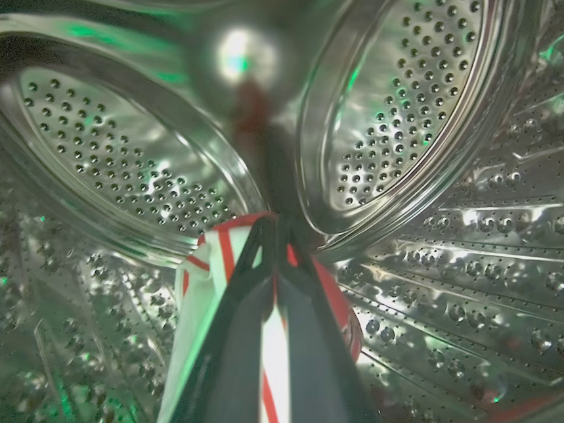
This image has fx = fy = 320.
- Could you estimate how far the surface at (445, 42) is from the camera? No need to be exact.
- 324 mm.
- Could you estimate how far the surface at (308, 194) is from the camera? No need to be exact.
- 409 mm.
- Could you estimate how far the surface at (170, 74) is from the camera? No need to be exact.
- 323 mm.
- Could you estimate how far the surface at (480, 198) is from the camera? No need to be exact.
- 339 mm.
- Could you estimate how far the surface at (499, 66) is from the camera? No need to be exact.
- 317 mm.
